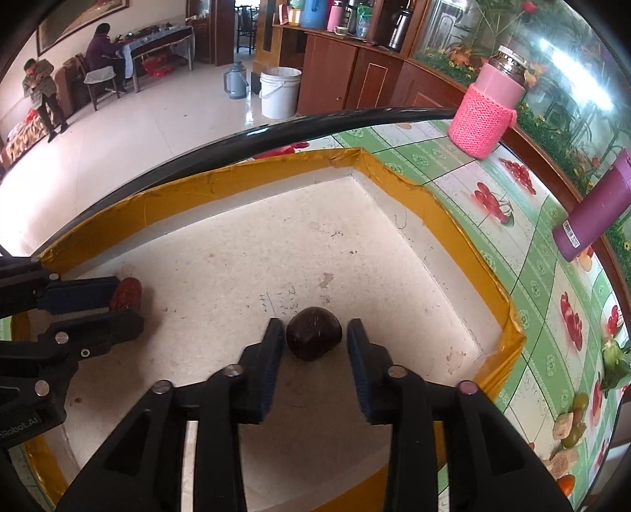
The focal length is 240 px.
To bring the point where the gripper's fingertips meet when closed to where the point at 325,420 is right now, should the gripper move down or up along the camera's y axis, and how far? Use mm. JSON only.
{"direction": "down", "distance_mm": 45}

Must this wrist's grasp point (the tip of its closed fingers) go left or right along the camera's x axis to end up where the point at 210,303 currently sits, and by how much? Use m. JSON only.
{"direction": "left", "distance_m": 0.060}

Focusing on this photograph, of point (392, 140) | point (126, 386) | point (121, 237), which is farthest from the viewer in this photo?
point (392, 140)

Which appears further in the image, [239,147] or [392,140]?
[392,140]

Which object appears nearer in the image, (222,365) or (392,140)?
(222,365)

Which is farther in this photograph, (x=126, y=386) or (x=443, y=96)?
(x=443, y=96)

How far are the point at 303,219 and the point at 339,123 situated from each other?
5.83 inches

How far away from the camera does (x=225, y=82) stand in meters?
1.596

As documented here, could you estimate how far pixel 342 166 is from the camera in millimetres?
177

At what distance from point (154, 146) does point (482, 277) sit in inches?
74.19

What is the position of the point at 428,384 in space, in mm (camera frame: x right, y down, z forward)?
(41, 44, 72)

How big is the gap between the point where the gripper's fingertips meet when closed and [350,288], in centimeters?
3.4

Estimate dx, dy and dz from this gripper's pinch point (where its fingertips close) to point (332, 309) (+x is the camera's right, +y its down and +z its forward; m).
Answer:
(0.010, -0.010, 0.009)

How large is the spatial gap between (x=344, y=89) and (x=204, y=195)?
133.3 centimetres

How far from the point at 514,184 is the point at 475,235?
21.6cm

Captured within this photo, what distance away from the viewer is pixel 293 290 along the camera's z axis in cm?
14.0

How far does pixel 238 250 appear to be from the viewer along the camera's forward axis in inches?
5.80

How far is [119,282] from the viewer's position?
109 mm

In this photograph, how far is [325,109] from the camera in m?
1.272

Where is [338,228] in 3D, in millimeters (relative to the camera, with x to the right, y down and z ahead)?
(17, -24, 167)

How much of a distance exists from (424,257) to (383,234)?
0.034 meters

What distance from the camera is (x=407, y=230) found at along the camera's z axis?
165mm

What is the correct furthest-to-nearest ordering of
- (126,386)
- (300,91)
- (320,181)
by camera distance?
(300,91) > (320,181) > (126,386)

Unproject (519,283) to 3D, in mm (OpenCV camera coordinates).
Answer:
(203, 20, 173)

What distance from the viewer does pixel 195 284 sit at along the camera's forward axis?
132 mm

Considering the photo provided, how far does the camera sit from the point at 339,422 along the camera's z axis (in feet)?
0.350

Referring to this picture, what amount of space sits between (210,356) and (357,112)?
0.298 meters
